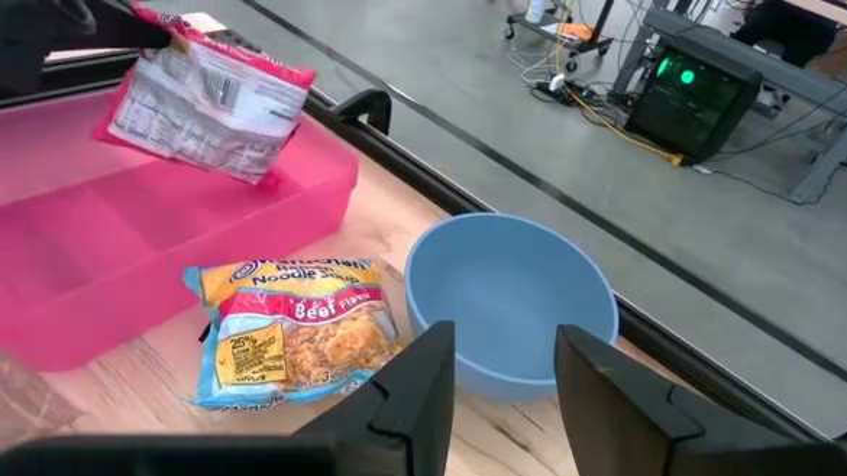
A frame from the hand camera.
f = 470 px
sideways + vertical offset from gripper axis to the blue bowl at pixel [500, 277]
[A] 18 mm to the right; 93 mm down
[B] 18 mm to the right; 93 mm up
A
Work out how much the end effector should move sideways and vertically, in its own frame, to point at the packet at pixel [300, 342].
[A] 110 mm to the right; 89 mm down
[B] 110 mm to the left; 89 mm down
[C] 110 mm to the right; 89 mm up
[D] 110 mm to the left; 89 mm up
B
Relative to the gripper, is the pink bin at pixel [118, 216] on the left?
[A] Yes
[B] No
A
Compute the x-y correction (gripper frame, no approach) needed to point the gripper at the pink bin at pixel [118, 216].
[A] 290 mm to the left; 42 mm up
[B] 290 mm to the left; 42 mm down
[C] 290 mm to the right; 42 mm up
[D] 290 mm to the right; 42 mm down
B
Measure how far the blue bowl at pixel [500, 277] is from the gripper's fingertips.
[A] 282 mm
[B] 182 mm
A
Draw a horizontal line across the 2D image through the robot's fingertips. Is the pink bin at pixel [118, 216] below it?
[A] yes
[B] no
B
